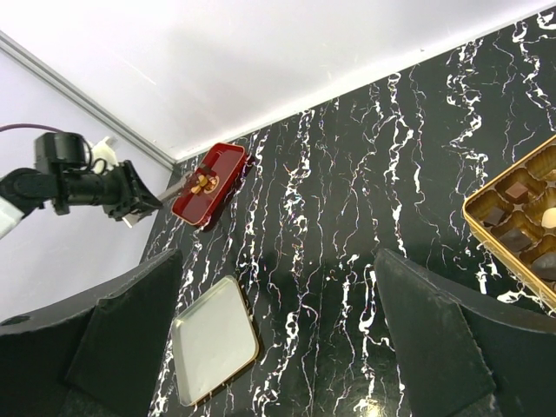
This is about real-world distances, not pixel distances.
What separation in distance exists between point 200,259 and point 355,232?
385 millimetres

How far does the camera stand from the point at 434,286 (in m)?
0.10

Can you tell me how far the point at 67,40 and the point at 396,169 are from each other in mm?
805

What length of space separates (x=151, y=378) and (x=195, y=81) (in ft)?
2.77

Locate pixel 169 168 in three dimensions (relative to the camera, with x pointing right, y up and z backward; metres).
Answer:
(-0.374, 0.148, -1.138)

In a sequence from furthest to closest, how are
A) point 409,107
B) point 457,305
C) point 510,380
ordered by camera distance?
point 409,107
point 457,305
point 510,380

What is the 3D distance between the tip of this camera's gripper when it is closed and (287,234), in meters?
0.52

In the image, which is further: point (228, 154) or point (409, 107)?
point (228, 154)

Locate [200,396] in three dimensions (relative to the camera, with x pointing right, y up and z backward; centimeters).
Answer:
(-14.3, -32.5, -59.4)

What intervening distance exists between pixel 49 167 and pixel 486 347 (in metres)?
0.63

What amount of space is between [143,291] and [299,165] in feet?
2.16

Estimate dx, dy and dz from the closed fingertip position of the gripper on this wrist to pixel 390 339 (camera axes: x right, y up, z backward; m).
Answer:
(0.150, -0.154, -0.313)

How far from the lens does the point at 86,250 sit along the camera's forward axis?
890 millimetres

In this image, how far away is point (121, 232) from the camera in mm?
977

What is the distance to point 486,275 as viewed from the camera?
1.413 ft

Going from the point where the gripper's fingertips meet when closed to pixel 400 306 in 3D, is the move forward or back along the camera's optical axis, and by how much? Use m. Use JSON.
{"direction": "back", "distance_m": 0.034}

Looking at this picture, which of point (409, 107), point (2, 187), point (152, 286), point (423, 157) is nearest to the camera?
point (152, 286)

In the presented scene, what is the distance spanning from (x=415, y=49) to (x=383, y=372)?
2.022 feet

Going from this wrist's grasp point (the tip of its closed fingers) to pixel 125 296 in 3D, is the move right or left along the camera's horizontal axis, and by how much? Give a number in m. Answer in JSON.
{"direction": "left", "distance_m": 0.043}

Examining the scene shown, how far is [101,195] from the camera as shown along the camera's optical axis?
1.983 ft

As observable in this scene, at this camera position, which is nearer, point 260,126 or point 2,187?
point 2,187

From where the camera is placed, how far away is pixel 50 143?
1.789ft

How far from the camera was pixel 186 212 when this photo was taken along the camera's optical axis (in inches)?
36.27

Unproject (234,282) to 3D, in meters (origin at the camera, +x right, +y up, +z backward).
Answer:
(-0.095, -0.141, -0.680)

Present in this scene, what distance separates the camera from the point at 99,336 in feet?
0.27

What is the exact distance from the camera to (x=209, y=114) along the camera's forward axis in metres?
0.94

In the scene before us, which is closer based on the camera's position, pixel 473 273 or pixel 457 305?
pixel 457 305
